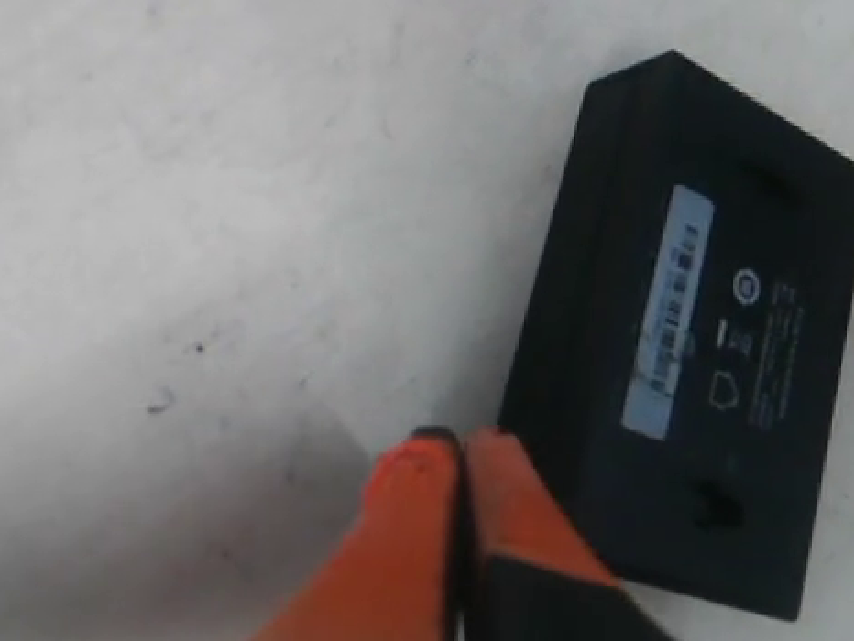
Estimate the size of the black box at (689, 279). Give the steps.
Physical size: about 7.7 cm
Opposite edges: (639, 579), (723, 82)
Apparent size = sqrt((723 - 639)^2 + (579 - 82)^2) = 504 px
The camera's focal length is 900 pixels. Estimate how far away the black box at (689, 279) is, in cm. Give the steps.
Depth = focal length * physical size / apparent size = 900 * 7.7 / 504 = 13.8 cm
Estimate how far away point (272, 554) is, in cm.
12.4
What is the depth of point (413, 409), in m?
0.137
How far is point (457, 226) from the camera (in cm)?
14.4
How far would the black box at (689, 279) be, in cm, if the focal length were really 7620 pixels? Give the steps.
Depth = focal length * physical size / apparent size = 7620 * 7.7 / 504 = 116.4 cm
